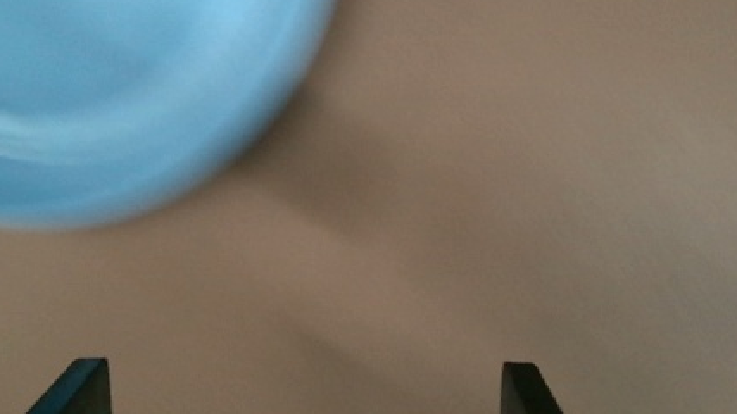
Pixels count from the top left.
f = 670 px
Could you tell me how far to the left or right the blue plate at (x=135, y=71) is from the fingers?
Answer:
Left: 2.3 in.
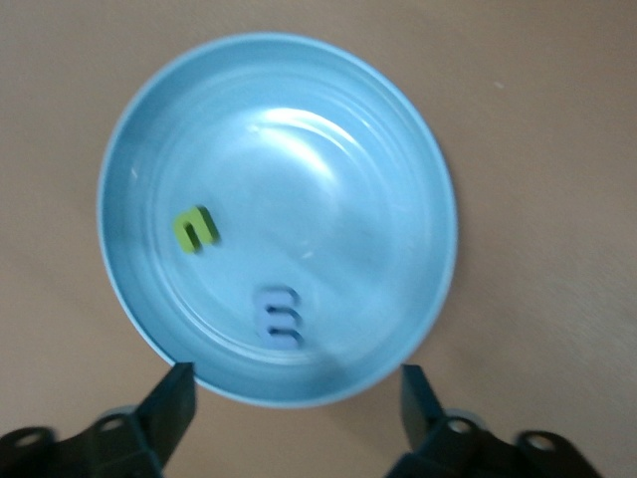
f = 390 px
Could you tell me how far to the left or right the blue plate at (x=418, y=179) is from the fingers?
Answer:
Right: 2.3 in.
